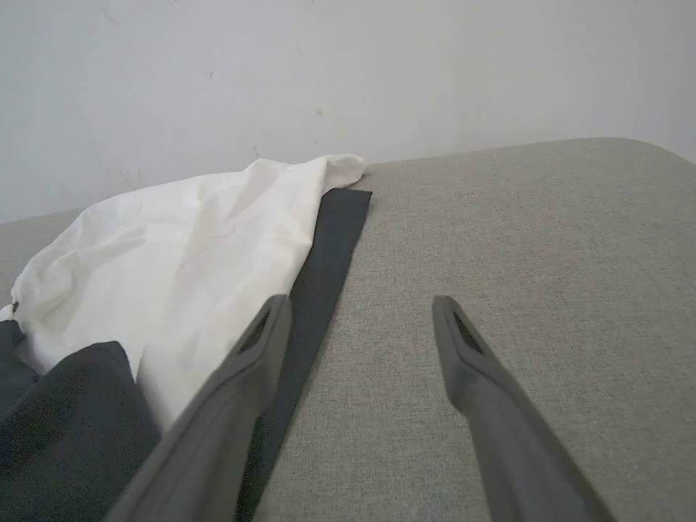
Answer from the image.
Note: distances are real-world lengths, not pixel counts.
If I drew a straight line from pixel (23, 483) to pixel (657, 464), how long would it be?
They're about 273 mm apart.
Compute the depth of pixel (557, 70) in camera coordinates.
Roughly 503 mm.
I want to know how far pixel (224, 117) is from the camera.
I'd estimate 588 mm.
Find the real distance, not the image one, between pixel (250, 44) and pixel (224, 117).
Somewhere around 123 mm.
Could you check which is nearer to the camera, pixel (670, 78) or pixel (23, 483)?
Pixel (23, 483) is closer to the camera.
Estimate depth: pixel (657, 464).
145 mm, roughly.
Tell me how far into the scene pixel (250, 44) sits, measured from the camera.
It's roughly 517 mm from the lens.
